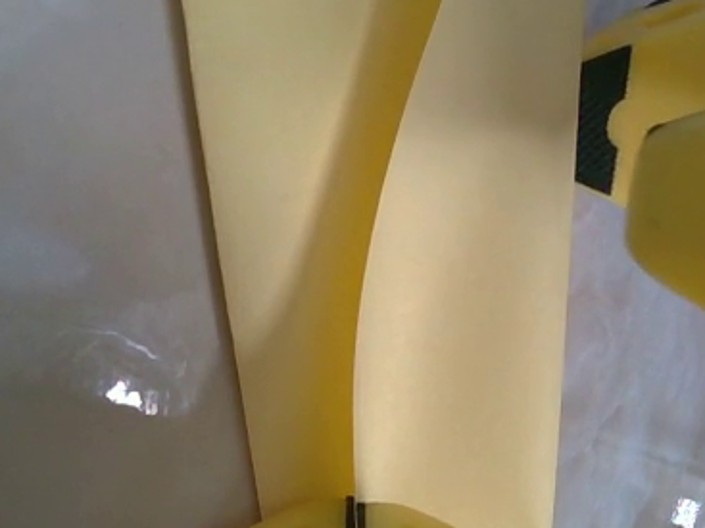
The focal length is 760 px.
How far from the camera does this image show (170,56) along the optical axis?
72mm

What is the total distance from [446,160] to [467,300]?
22mm

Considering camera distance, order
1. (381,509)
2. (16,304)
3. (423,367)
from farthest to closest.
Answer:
(423,367), (381,509), (16,304)

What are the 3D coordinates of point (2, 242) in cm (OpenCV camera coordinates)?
(-2.9, -0.2, 6.1)

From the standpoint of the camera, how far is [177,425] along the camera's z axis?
0.256 feet

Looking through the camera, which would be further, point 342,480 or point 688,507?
point 688,507

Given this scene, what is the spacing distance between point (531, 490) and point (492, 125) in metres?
0.07

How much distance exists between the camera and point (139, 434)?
0.07 m

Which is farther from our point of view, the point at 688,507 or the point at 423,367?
the point at 688,507

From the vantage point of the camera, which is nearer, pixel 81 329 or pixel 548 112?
pixel 81 329

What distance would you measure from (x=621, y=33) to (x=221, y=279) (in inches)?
3.21

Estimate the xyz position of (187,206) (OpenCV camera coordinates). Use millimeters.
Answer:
(-17, -6, 76)

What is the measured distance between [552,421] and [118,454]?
93mm

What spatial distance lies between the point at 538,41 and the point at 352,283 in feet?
0.17

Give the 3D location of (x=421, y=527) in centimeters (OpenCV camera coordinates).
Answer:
(0.8, 2.9, 8.3)

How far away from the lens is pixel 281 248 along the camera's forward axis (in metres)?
0.09

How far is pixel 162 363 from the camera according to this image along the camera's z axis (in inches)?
2.97

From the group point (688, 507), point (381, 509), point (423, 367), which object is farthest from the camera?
point (688, 507)

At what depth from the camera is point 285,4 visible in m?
0.08

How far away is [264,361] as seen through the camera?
0.280ft

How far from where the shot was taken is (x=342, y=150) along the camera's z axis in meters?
0.09

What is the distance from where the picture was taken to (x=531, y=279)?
0.13 meters

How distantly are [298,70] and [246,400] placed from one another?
0.04 metres
